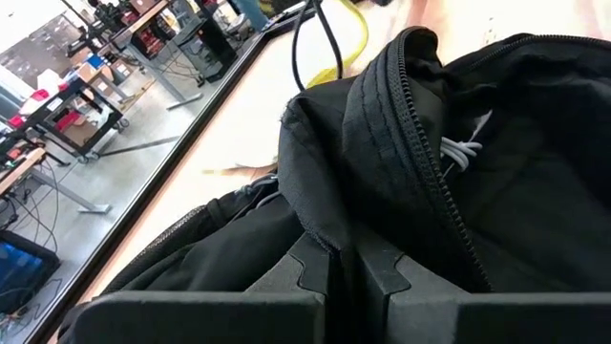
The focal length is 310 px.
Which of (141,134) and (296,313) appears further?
(141,134)

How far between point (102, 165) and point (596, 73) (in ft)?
14.859

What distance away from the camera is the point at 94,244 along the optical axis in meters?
2.551

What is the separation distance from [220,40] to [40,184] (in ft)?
7.826

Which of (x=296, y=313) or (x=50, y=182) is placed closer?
(x=296, y=313)

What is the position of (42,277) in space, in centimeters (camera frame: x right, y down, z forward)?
(-220.5, 85.5, 254.1)

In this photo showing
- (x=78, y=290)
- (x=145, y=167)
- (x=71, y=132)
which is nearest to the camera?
(x=78, y=290)

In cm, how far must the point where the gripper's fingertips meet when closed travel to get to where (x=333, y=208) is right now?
2.1

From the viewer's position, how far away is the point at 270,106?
21.07 inches

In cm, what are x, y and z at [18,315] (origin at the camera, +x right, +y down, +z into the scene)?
(-225.2, 109.9, 238.9)

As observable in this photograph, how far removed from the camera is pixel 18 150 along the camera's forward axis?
2763mm

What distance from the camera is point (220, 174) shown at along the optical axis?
467 mm

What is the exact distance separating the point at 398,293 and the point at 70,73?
15.596 ft

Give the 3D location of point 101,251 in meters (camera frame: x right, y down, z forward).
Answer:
(-0.332, 0.124, 0.493)

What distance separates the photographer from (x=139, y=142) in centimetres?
363.2

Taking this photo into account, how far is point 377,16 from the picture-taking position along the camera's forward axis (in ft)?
1.768

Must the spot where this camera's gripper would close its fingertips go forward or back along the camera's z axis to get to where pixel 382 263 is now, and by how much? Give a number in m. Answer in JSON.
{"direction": "back", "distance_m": 0.040}

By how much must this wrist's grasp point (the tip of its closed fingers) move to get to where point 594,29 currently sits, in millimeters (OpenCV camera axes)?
(255, -153, 174)

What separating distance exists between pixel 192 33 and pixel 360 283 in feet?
13.023

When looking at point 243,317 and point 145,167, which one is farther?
point 145,167

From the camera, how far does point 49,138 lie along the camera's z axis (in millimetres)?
3560

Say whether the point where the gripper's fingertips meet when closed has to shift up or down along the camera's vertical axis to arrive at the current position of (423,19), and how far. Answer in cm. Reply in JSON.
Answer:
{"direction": "up", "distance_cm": 25.0}

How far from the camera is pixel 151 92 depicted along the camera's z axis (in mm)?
4770

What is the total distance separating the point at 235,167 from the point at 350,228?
0.387m

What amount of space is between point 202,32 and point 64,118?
6.389 ft

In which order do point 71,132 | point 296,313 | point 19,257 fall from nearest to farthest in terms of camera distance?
point 296,313
point 19,257
point 71,132

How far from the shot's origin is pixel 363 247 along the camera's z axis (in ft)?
0.258
